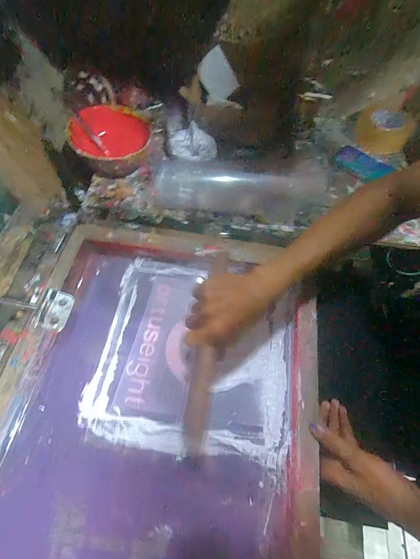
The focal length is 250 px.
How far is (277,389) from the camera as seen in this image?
1.288 ft

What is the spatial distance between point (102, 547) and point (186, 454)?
0.141 metres

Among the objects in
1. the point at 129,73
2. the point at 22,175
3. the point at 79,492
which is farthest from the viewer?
the point at 22,175

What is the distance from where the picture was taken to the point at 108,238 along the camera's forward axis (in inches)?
18.51

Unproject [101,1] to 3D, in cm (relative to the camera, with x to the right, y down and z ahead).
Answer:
(-18.5, -47.7, 41.6)

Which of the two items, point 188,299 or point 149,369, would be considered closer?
point 149,369

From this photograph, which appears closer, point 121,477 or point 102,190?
point 121,477

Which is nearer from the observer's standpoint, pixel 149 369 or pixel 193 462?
pixel 193 462

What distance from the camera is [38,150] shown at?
589 mm

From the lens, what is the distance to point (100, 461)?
0.361 m

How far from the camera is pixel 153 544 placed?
1.057 feet

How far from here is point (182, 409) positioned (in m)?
0.384

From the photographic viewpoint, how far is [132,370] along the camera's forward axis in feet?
1.343

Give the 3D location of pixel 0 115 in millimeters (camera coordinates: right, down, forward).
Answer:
(-432, -340, 513)

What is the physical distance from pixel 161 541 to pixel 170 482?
60mm

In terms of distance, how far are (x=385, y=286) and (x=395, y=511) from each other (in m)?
0.267

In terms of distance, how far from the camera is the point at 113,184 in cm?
56.7

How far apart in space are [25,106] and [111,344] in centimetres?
52.7

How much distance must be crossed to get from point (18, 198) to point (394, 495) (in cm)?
89.6

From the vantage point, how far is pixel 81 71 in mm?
555

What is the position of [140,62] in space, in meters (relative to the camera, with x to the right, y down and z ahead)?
(-0.147, -0.460, 0.515)

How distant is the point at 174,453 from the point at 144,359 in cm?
14.3

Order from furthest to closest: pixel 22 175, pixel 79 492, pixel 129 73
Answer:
pixel 22 175, pixel 129 73, pixel 79 492
